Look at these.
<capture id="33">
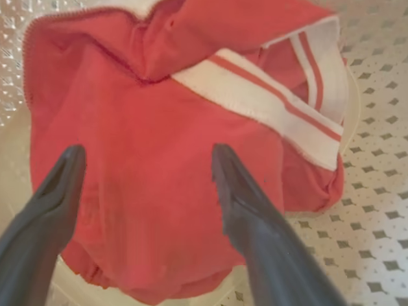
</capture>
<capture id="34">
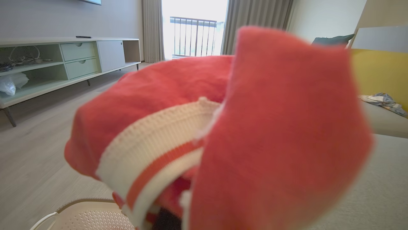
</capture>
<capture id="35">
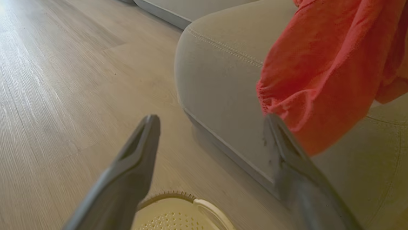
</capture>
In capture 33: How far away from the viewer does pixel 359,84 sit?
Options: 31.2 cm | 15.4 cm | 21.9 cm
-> 21.9 cm
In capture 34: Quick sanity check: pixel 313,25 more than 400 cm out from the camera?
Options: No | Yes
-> No
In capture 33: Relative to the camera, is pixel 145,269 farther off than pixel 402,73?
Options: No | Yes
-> No
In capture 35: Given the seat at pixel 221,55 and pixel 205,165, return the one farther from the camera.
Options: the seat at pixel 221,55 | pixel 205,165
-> pixel 205,165
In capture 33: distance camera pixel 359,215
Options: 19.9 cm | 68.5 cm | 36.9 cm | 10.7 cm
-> 19.9 cm
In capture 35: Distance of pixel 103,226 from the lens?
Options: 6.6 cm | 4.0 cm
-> 6.6 cm
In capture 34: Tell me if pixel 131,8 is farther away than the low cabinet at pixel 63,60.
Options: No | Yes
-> Yes
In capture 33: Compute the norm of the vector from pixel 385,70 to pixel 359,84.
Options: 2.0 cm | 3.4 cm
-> 2.0 cm
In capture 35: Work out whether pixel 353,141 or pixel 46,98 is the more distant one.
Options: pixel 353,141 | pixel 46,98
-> pixel 46,98
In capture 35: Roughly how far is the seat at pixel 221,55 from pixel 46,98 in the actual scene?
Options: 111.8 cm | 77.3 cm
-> 77.3 cm
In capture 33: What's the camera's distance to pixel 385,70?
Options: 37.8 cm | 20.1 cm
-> 20.1 cm
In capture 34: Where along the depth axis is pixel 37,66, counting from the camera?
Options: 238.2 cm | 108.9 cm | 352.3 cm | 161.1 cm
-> 108.9 cm
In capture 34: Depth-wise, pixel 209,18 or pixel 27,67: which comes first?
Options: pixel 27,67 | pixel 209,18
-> pixel 27,67
